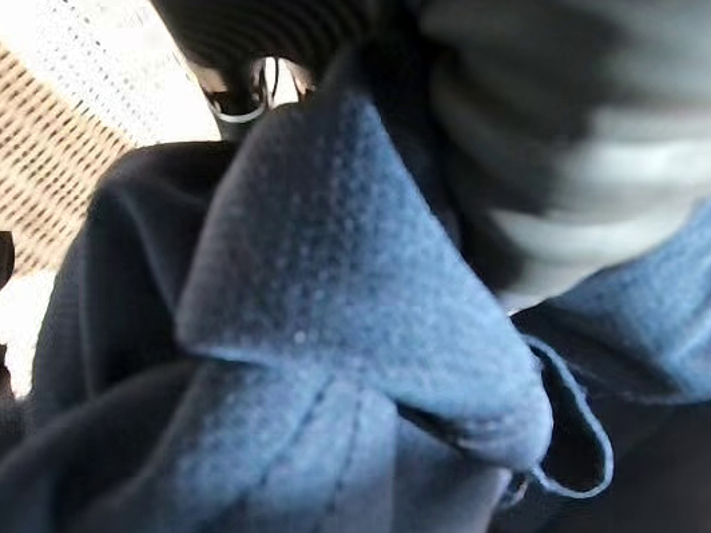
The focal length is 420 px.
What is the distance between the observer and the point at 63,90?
0.971ft

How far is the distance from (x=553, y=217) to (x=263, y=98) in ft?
0.23

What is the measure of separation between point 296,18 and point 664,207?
0.210 feet

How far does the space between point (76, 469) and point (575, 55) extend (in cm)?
8.2

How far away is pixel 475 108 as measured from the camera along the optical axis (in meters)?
0.06

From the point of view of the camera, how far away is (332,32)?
0.230 feet

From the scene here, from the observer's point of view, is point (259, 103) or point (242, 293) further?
point (259, 103)

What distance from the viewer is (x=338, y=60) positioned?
6.4 centimetres

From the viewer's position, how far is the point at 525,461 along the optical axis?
67mm

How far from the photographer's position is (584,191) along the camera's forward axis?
63 millimetres

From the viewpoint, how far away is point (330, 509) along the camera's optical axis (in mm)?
53

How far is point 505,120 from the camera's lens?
0.199 ft

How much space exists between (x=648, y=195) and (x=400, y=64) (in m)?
0.04

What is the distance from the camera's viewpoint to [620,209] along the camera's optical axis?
0.07 meters

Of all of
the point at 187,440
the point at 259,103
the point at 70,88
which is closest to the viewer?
the point at 187,440

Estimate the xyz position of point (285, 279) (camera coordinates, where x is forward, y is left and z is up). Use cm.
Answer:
(5.7, 1.0, -0.2)

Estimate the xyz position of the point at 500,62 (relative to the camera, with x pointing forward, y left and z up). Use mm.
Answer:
(58, -19, 26)

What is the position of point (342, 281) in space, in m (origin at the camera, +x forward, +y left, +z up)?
(0.059, 0.002, -0.002)

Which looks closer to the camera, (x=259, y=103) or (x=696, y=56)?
(x=696, y=56)

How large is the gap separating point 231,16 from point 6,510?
79mm

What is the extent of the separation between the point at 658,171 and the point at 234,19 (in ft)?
0.23

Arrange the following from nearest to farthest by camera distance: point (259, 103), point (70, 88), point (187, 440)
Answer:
point (187, 440)
point (259, 103)
point (70, 88)

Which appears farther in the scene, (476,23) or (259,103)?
(259,103)
